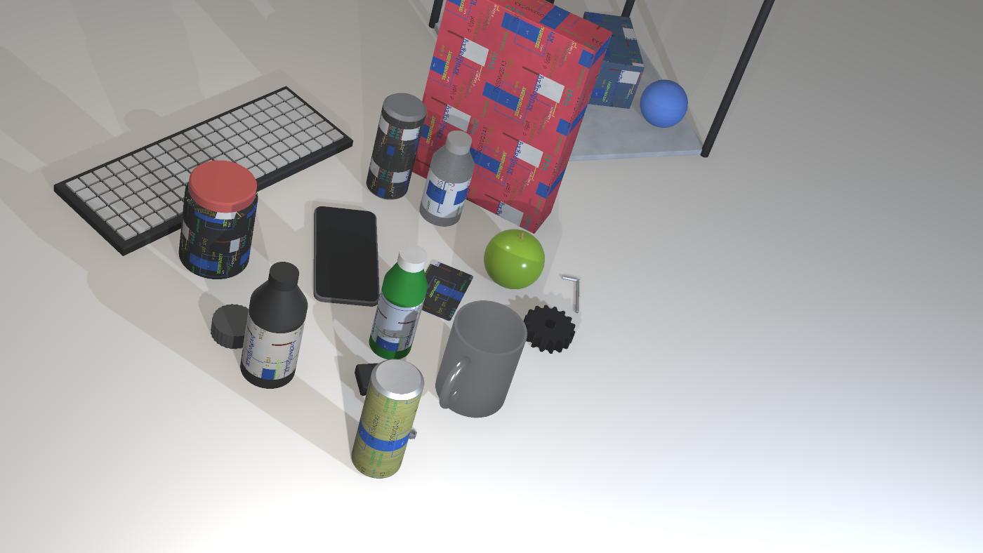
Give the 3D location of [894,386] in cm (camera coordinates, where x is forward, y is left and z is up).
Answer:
(175.3, -49.4, -13.5)

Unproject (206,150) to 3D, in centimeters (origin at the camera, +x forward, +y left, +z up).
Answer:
(175.2, 34.8, 15.4)

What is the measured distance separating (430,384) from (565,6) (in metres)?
0.83

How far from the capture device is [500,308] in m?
1.55

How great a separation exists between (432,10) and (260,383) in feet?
2.44

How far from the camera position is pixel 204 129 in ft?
5.84

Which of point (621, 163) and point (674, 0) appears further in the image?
point (674, 0)

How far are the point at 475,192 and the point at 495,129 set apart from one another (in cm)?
10.5

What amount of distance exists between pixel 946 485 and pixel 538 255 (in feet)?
1.78

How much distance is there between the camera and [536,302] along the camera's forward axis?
1718 mm

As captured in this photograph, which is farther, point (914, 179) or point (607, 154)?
point (914, 179)

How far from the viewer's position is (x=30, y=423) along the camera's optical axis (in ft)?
4.69

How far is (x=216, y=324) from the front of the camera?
61.07 inches

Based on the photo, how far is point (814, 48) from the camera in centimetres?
227.1

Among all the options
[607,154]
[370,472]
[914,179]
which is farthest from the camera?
[914,179]

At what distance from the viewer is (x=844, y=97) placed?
2.19 meters

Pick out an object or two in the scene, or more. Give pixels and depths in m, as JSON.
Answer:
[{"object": "jar", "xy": [218, 220], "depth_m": 1.555}, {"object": "keyboard", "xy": [162, 168], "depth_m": 1.713}]

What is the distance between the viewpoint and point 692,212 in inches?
75.03
